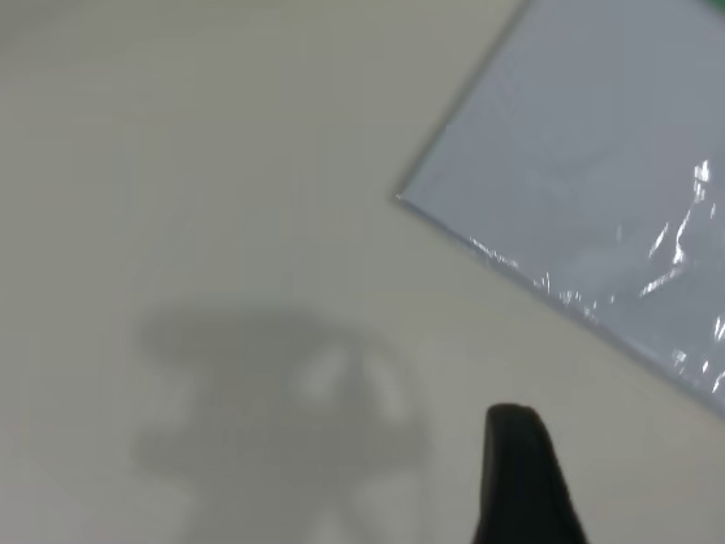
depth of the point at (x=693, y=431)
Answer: About 485 millimeters.
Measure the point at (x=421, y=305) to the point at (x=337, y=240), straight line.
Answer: About 65 millimeters.
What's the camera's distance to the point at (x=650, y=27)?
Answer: About 523 millimeters.
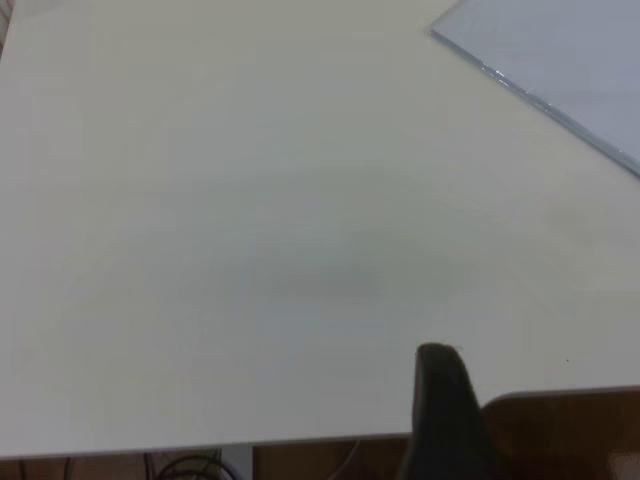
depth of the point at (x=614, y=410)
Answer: About 1045 millimeters.
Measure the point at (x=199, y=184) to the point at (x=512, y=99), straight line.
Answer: About 301 millimeters.
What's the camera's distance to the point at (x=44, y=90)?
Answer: About 603 millimeters.
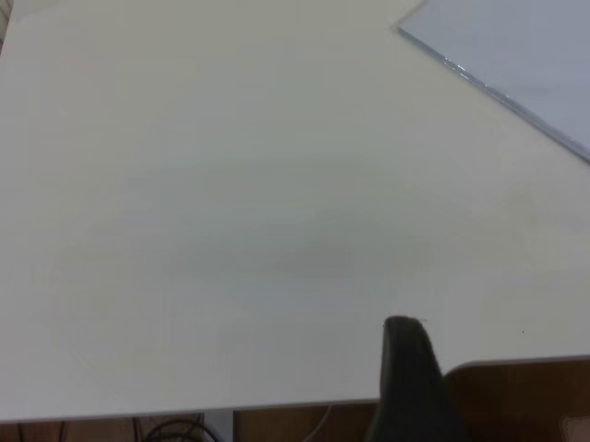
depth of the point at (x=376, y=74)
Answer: About 592 millimeters.
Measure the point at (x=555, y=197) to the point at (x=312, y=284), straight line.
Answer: About 238 millimeters.
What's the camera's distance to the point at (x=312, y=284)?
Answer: About 494 millimeters.
